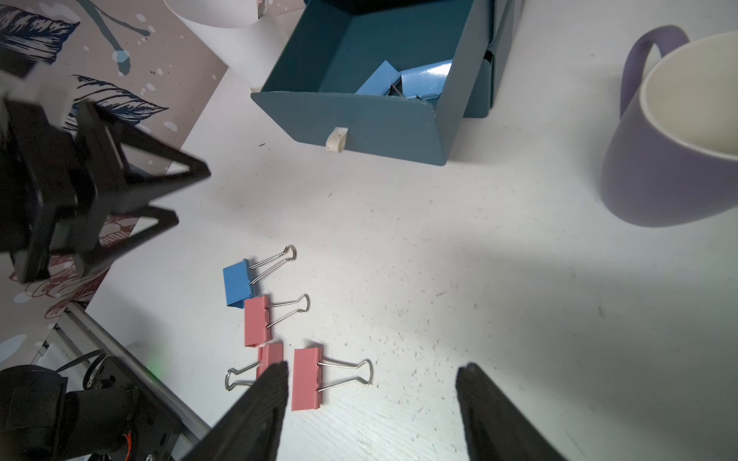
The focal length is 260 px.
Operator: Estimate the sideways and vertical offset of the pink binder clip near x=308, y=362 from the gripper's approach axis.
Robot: Aligning the claw with the pink binder clip near x=308, y=362 in the gripper's own frame takes 2.5 inches to the left and 5.6 inches down.
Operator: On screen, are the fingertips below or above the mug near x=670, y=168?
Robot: The fingertips appear below the mug near x=670, y=168 in the photo.
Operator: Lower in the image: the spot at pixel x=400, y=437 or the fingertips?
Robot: The spot at pixel x=400, y=437 is lower in the image.
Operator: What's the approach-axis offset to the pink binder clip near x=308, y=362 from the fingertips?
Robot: The fingertips would come level with the pink binder clip near x=308, y=362 after a forward move of 4.5 inches.
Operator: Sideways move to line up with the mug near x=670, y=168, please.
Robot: To be in line with the mug, the fingertips should slide 6.8 inches to the right.
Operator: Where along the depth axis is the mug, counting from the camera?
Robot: Relative to the camera, the mug sits at a depth of 5.9 inches.
